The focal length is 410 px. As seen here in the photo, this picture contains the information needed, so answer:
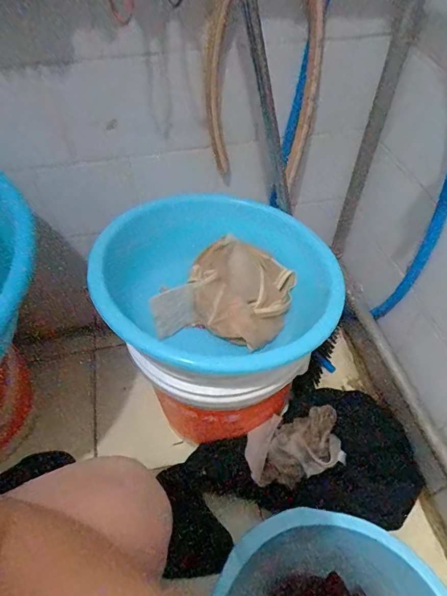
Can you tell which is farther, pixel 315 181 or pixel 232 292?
pixel 315 181

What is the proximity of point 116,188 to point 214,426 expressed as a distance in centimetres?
46.2

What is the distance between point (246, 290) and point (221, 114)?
0.964 ft

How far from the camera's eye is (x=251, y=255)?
25.81 inches

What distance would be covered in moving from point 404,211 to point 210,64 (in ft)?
1.29

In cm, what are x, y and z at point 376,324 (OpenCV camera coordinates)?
(29.6, 5.2, 78.9)

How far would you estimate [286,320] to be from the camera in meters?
0.62

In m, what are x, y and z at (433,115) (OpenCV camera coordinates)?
(0.308, -0.268, 0.596)

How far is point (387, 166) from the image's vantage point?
695 mm

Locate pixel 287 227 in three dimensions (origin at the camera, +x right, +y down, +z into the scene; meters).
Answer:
(0.107, -0.117, 0.680)

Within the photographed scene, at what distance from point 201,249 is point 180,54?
0.28 meters

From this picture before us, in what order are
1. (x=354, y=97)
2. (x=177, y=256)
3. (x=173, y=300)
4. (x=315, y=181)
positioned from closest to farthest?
(x=173, y=300)
(x=177, y=256)
(x=354, y=97)
(x=315, y=181)

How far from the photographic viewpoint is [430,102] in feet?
1.93

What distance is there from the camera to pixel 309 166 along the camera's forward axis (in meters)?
0.81

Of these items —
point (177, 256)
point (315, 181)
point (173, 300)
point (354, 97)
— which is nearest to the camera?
point (173, 300)

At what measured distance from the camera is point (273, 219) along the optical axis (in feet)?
2.23

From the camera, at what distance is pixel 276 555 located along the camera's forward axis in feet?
1.94

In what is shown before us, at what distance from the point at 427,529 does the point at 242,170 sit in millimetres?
728

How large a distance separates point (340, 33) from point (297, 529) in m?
0.74

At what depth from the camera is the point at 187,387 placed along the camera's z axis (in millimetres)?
554

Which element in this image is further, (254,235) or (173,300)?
(254,235)

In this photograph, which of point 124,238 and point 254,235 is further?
point 254,235

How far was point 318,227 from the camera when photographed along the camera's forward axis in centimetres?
92.1
